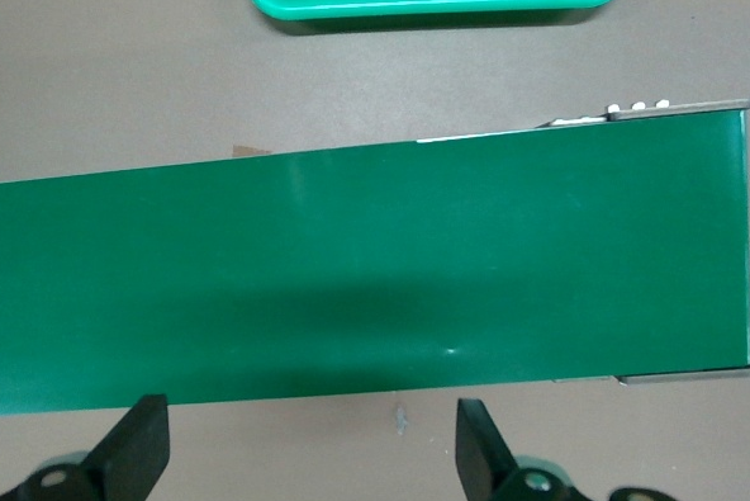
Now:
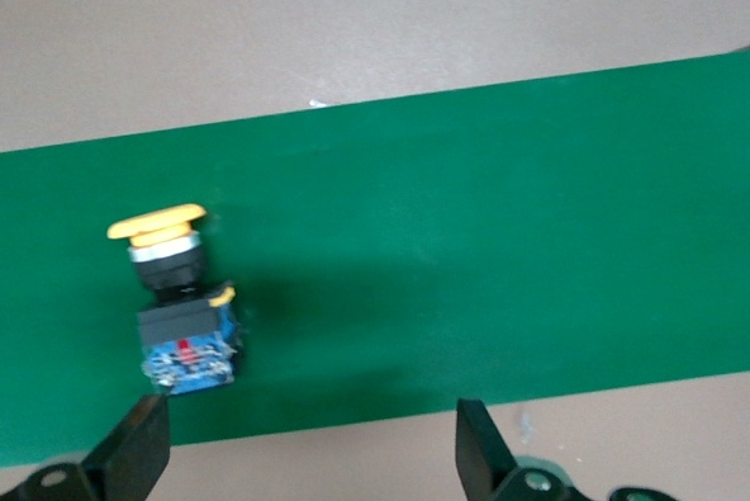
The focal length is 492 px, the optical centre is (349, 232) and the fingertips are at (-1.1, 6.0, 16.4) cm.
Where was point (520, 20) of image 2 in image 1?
[400, 87]
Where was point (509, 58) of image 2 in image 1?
[391, 117]
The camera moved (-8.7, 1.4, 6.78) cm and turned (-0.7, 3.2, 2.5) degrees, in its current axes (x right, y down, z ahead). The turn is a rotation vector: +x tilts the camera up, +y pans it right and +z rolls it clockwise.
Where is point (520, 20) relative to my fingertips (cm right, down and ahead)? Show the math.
Match in image 1: (400, 87)
Lens distortion: small
With the camera's turn undone = (400, 87) rotated by (0.7, -3.2, -2.5) degrees = (366, 80)
Disparity in x = 366 - 520 = -154 px
Pixels from centre = 366 - 349 = 17 px
Depth = (focal length * move right - pixels from centre * move ahead) / disparity = (492 * (-8.7) - 17 * 6.78) / (-154) = (-4280.4 - 115.26) / (-154) = -4395.66 / (-154) = 28.5 cm
Right of the camera = (x - centre x) * depth / focal length = (520 - 349) * 28.5 / 492 = 9.9 cm
Down from the camera = (y - centre y) * depth / focal length = (20 - 232) * 28.5 / 492 = -12.3 cm
From the fingertips = (right, down, depth) - fingertips = (9.9, -12.3, 28.5) - (-1.1, 6.0, 16.4) = (11.0, -18.3, 12.1) cm
If I closed now, would that point be between the fingertips? no
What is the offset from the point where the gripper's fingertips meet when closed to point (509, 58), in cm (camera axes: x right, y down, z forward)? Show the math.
Match in image 1: (391, 117)
Lens distortion: small
With the camera's turn undone = (391, 117) rotated by (0.7, -3.2, -2.5) degrees = (358, 110)
Disparity in x = 358 - 509 = -151 px
Pixels from centre = 358 - 349 = 9 px
Depth = (focal length * move right - pixels from centre * move ahead) / disparity = (492 * (-8.7) - 9 * 6.78) / (-151) = (-4280.4 - 61.02) / (-151) = -4341.42 / (-151) = 28.8 cm
Right of the camera ~ 9.5 cm
Down from the camera ~ -10.2 cm
From the fingertips = (right, down, depth) - fingertips = (9.5, -10.2, 28.8) - (-1.1, 6.0, 16.4) = (10.6, -16.2, 12.4) cm
If I closed now, would that point be between the fingertips? no
